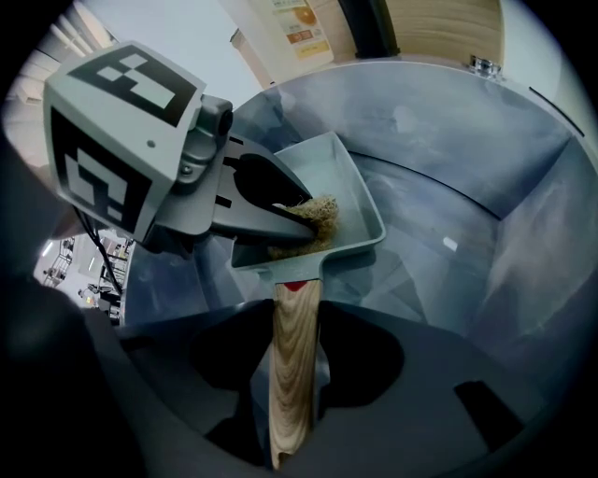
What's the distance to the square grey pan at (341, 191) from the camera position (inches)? About 7.2 inches
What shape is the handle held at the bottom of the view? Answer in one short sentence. It is long, straight and narrow.
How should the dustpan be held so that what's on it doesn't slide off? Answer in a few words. By the handle, kept level.
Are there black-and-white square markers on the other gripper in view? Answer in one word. Yes
